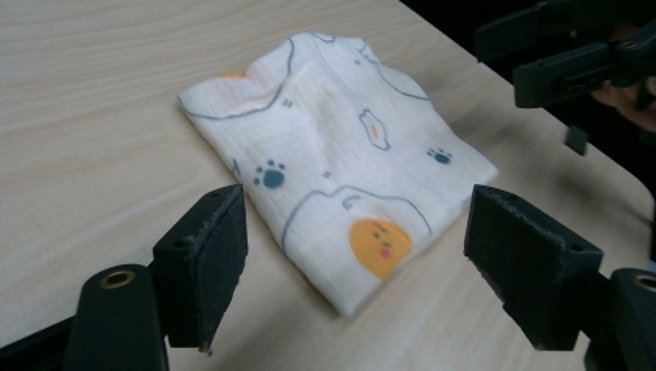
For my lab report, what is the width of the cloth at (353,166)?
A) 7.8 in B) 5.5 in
B)

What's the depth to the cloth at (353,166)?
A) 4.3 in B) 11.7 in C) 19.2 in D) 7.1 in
D)

